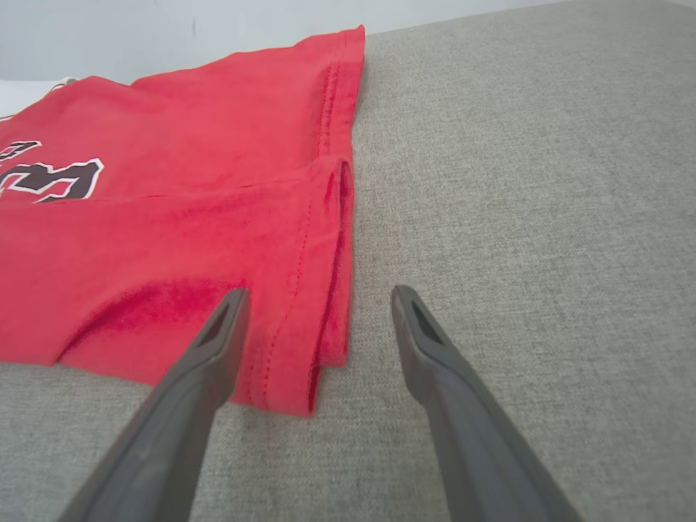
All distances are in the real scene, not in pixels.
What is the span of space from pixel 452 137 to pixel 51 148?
0.807 ft

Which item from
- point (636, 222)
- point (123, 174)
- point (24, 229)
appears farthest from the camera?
point (123, 174)

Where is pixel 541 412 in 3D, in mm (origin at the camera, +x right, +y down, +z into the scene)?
(54, 42, 97)

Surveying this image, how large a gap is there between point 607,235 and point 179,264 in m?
0.16

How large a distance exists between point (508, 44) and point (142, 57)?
0.45 meters

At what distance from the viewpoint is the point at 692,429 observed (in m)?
0.09

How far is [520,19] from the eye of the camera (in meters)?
0.27

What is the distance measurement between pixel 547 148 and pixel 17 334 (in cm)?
24.1

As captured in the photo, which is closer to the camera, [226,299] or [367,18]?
[226,299]

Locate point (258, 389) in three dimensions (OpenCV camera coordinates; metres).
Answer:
(-0.028, 0.041, 0.110)

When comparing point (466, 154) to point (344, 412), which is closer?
point (344, 412)

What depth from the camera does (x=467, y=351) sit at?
11.0 centimetres

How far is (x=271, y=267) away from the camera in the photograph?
136 mm

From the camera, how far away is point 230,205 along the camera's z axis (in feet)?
0.51

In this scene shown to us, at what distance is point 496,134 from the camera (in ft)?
0.58

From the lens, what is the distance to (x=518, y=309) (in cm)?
11.6

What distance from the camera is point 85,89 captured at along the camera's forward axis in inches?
10.30

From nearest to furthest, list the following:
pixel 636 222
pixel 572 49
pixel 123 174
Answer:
pixel 636 222
pixel 123 174
pixel 572 49

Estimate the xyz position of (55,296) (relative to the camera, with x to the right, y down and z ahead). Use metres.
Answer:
(-0.123, 0.014, 0.142)

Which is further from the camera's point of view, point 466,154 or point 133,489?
point 466,154

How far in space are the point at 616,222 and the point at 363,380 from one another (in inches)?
4.30

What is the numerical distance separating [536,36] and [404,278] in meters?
0.22

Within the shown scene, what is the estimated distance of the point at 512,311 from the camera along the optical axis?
0.381ft
